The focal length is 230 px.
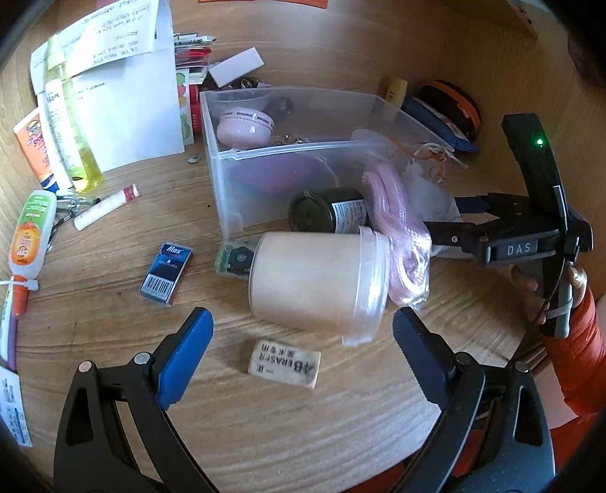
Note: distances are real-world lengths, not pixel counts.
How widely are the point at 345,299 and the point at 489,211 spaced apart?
0.699ft

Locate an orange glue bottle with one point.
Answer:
[28, 235]

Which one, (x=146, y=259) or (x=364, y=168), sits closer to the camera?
(x=146, y=259)

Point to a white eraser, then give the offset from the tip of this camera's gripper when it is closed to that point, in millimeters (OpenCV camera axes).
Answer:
(284, 363), offset (-10, 33, -8)

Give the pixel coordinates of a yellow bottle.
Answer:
[81,152]

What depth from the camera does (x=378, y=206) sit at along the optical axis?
0.479 feet

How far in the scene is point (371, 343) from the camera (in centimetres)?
14.7

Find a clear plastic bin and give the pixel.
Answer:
[227, 182]

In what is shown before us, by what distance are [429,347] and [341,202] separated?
0.113 metres

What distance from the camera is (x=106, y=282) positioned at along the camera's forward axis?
0.140 metres

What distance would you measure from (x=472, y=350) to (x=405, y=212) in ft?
0.445

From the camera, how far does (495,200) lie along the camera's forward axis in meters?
0.184

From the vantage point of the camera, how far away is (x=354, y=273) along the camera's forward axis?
0.342ft

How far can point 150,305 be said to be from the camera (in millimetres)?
138

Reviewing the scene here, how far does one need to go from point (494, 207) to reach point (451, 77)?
40.8 centimetres

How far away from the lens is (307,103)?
0.268 m

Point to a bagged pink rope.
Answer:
(402, 228)

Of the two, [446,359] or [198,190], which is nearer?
[446,359]

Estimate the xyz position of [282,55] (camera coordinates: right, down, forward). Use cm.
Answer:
(-3.5, -32.3, 29.8)

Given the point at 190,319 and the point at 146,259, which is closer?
the point at 190,319

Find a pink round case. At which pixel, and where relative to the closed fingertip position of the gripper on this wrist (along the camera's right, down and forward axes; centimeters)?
(245,127), offset (-5.7, -15.3, 7.6)

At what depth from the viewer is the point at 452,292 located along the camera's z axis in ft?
0.595

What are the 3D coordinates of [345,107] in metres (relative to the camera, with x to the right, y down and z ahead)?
(0.062, -0.200, 0.293)
